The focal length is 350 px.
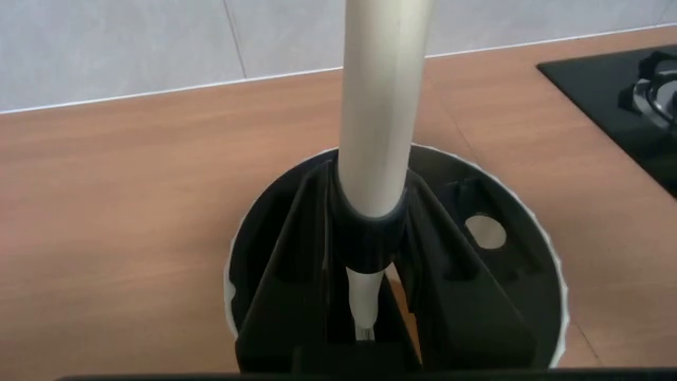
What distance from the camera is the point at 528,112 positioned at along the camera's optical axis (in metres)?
0.565

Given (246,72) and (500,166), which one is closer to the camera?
(500,166)

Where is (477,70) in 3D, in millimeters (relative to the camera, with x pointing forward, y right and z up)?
(652, 267, 236)

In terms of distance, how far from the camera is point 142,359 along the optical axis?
1.018ft

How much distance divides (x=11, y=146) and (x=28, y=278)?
0.871ft

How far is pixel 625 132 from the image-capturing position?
20.38 inches

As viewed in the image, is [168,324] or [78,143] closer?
[168,324]

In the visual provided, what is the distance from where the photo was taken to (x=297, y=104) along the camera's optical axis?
56.9cm

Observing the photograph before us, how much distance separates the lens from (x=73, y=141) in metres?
0.513

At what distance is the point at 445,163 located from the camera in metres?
0.184

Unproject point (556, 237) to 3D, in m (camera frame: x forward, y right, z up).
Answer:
(0.401, 0.258, -0.052)

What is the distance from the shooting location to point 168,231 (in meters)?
0.404

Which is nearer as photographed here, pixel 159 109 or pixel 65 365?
pixel 65 365

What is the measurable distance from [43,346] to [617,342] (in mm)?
545

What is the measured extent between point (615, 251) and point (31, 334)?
0.621m

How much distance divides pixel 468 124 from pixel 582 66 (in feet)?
0.942

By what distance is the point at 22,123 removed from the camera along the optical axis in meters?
0.543

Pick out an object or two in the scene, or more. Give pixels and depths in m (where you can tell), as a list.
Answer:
- black collar [368, 227]
- white ribbed utensil holder [238, 280]: 0.145 m
- black divider insert [455, 275]
